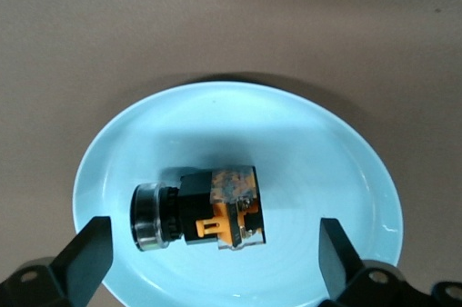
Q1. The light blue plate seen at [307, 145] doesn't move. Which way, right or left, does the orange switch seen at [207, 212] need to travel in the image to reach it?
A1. right

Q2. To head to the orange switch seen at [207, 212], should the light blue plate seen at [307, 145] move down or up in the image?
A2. down

